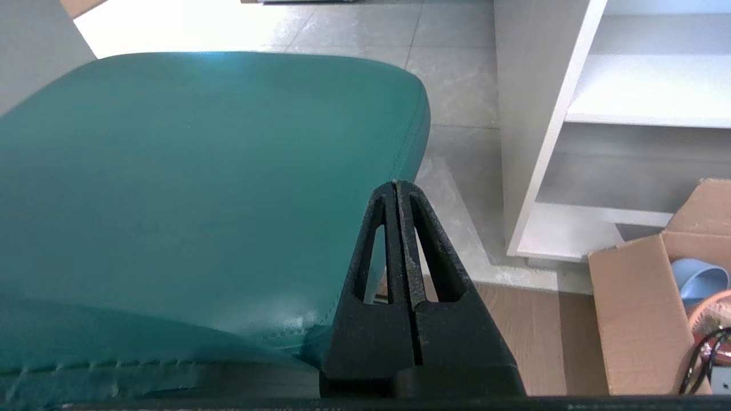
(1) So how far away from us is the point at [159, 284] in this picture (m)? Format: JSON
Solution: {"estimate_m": 0.215}
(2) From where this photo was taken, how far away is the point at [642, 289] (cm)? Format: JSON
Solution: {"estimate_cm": 61.8}
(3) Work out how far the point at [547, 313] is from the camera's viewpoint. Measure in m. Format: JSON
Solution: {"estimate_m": 0.820}
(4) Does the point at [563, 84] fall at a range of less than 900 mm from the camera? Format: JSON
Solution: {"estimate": true}
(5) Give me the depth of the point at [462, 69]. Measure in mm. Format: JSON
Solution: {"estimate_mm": 1569}
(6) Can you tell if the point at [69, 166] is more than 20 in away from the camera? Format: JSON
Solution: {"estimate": false}
